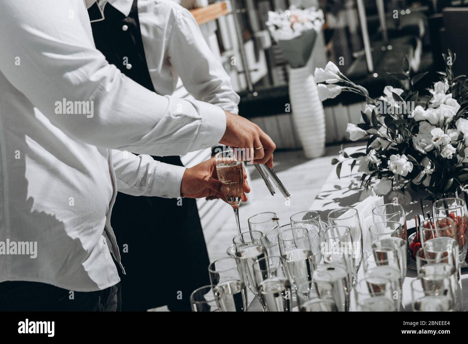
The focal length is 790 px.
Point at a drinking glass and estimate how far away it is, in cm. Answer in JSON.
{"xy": [231, 178], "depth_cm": 199.9}
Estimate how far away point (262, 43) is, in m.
5.674
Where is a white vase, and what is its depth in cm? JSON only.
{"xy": [307, 111], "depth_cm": 478.0}
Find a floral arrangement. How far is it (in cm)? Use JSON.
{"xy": [296, 32], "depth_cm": 473.3}
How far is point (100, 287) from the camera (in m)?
1.895
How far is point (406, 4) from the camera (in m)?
5.765
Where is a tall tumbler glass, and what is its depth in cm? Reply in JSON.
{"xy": [354, 231], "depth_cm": 179.3}
